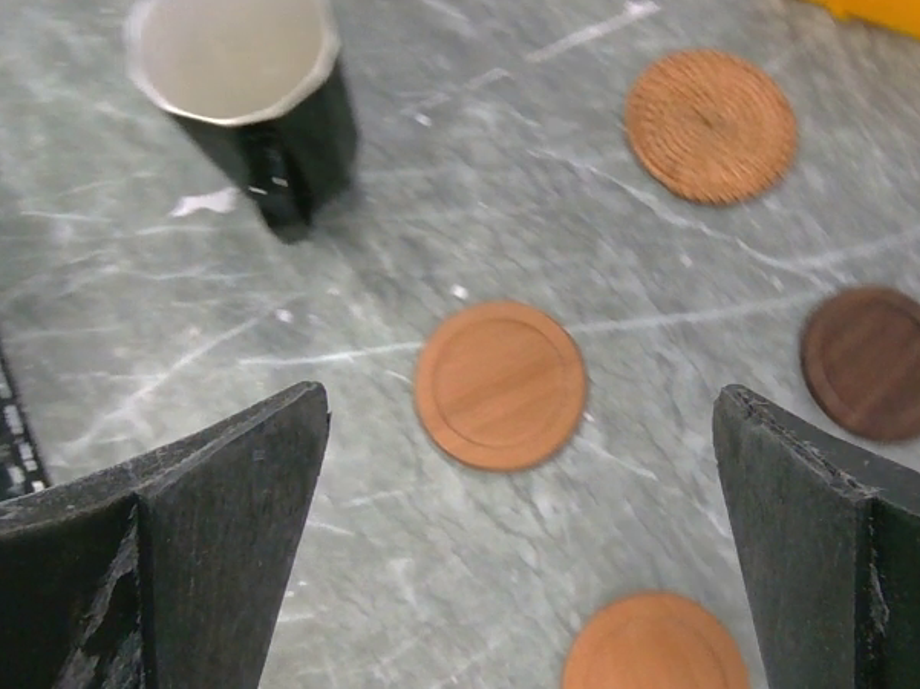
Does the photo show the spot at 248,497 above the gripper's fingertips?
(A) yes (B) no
(B)

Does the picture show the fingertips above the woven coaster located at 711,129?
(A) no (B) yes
(A)

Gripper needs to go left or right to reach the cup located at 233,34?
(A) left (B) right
(A)

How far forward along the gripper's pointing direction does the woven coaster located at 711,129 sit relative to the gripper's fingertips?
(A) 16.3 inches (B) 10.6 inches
(B)

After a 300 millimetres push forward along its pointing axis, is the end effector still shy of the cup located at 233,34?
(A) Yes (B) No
(B)

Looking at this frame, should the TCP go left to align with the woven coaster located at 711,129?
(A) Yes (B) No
(B)

